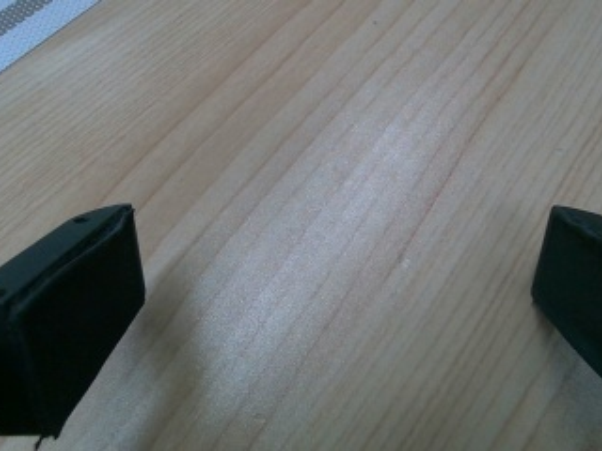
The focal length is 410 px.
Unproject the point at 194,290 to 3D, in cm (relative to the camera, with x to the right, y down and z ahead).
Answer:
(-2.7, 1.7, 10.5)

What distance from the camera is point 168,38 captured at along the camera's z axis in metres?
0.142

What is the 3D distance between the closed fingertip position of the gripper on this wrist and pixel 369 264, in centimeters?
1.1

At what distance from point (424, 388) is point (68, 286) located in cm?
7.5

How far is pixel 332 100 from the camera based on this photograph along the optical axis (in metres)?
0.126

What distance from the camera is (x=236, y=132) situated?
0.407 ft

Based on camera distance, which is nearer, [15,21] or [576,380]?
[576,380]

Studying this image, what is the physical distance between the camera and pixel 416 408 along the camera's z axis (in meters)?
0.090

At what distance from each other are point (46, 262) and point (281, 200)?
0.200 feet

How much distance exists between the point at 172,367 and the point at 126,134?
72mm

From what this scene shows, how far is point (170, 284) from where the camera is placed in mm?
106

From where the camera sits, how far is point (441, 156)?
115mm

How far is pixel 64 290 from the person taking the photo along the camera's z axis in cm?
6.5

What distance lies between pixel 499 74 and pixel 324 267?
0.084 metres

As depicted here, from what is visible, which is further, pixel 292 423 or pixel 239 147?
pixel 239 147

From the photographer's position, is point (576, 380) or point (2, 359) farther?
point (576, 380)

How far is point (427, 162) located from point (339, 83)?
38 millimetres

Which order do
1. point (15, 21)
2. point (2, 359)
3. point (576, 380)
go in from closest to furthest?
1. point (2, 359)
2. point (576, 380)
3. point (15, 21)

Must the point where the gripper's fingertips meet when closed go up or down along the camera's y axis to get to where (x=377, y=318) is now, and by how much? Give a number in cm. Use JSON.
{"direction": "down", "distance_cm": 2.1}

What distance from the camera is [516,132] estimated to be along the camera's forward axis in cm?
11.7

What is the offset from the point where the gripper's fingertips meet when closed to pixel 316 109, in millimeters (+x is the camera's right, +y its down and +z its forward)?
(-8, -38, 14)

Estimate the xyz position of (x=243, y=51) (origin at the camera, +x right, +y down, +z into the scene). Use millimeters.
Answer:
(-19, -58, 137)

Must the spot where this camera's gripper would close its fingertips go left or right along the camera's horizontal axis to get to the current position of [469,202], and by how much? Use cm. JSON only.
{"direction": "right", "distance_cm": 3.3}

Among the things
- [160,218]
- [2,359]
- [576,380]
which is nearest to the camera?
[2,359]

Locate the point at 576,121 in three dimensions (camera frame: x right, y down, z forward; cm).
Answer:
(8.1, -3.1, 11.7)

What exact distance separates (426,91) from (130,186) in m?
0.093

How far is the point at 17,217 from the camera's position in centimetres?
11.7
